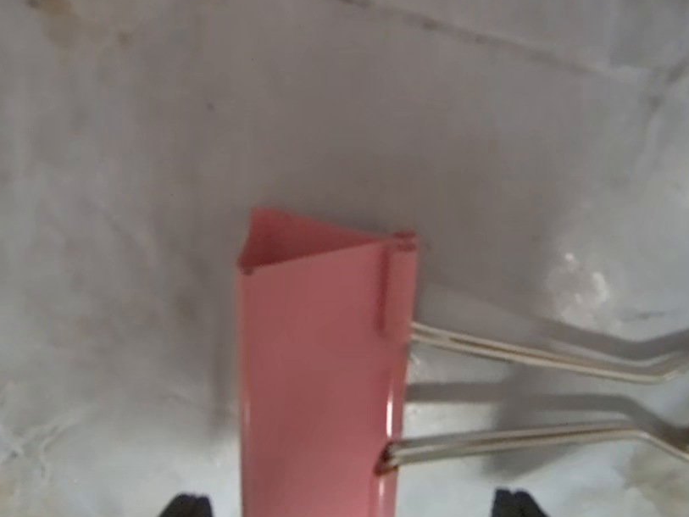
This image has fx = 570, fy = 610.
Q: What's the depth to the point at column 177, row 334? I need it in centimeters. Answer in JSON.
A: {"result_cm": 10.1}
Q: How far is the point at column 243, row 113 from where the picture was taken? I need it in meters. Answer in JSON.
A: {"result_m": 0.084}
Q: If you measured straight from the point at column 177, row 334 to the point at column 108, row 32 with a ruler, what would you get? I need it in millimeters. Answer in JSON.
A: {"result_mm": 47}
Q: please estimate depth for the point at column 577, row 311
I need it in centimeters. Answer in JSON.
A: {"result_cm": 9.1}
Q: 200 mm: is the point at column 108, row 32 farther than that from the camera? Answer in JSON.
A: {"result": false}
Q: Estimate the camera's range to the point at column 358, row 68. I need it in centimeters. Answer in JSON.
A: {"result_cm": 7.9}
